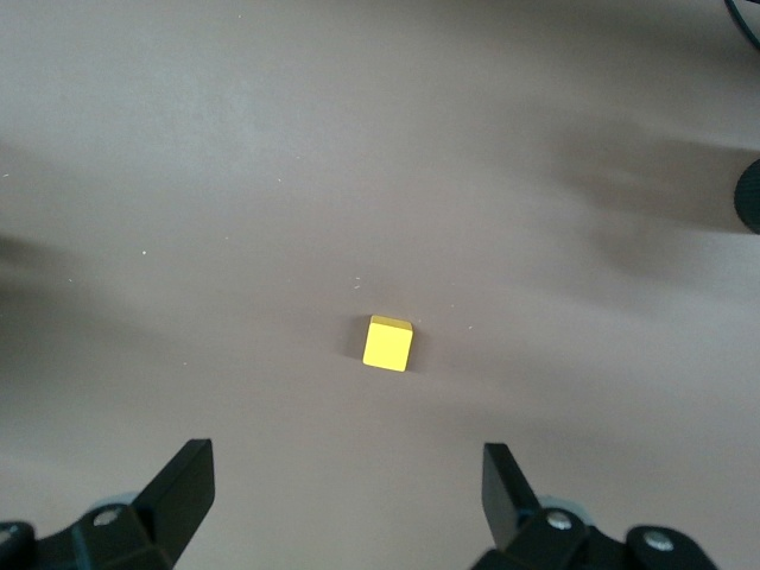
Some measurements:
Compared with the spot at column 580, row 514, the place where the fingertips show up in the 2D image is higher.
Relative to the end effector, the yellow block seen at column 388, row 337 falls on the right.
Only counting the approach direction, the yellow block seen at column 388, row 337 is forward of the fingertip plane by 355 millimetres.
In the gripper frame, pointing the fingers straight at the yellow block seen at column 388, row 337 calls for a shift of 21 millimetres right and 39 millimetres down.
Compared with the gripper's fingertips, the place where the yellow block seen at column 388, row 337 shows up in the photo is higher.
